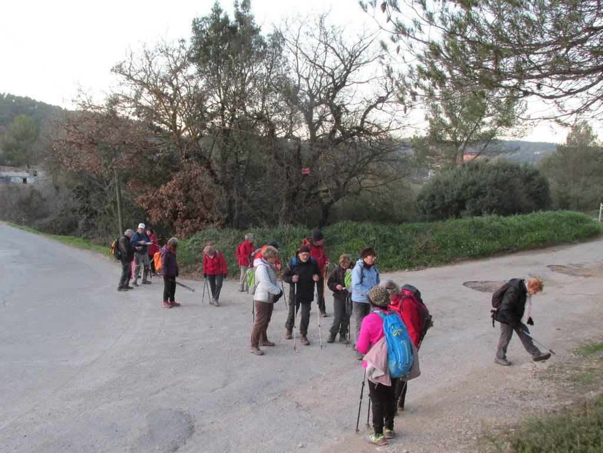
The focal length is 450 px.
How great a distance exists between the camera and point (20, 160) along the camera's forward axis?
192 ft

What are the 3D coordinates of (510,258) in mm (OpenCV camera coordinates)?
(7127, 1093, 15359)

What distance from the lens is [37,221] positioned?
126 ft

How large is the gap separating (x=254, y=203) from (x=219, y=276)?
26.5 feet

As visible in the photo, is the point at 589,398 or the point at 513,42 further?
the point at 513,42

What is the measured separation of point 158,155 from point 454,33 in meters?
14.6

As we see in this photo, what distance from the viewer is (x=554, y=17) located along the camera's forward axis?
7234 mm

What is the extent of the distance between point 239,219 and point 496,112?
469 inches

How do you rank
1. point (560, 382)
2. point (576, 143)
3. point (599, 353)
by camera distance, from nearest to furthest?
point (560, 382)
point (599, 353)
point (576, 143)

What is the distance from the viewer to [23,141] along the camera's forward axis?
57156 mm

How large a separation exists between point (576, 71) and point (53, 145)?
20155 mm

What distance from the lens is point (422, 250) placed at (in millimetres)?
14922

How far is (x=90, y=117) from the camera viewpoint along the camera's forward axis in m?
17.8

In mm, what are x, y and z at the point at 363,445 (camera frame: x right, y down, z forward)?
(608, 2140, 4414)

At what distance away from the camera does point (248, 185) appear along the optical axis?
61.8 ft

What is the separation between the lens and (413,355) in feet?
14.3

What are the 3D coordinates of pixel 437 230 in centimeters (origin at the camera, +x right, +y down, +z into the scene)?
(479, 14, 1591)

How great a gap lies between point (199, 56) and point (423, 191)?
472 inches

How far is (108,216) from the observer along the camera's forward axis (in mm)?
24578

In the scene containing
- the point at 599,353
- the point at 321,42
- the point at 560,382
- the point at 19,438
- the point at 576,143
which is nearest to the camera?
the point at 19,438

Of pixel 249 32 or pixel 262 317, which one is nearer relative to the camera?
pixel 262 317

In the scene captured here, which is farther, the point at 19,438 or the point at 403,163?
the point at 403,163

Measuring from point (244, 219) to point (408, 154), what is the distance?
7.17 meters
